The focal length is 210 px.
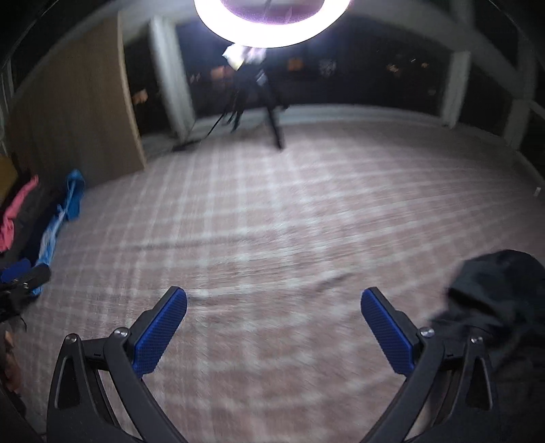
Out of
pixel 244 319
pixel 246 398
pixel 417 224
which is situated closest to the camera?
pixel 246 398

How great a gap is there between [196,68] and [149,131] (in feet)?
0.664

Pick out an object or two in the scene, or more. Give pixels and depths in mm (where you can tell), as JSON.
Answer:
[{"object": "crumpled dark garment", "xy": [494, 296]}, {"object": "plaid bed cover", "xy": [273, 211], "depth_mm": 275}]

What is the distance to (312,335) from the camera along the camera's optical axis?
17.4 centimetres

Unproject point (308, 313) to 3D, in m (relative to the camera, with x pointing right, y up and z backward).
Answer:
(0.033, -0.082, -0.188)

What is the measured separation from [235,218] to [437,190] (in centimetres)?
33.9

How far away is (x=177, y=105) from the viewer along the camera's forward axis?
37.4cm

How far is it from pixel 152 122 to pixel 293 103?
0.357 m

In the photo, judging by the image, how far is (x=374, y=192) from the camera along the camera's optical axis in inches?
11.13

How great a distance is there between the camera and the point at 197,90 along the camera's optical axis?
38.5 cm

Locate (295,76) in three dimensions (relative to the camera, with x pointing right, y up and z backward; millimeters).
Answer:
(50, 350, -393)

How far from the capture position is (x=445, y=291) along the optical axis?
174 millimetres

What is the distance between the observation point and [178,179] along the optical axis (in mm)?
349

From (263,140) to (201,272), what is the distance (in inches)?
11.68

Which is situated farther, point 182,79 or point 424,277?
point 182,79

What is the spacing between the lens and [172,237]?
0.261m

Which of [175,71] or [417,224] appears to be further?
[175,71]

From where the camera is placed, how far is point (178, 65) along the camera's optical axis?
325 mm
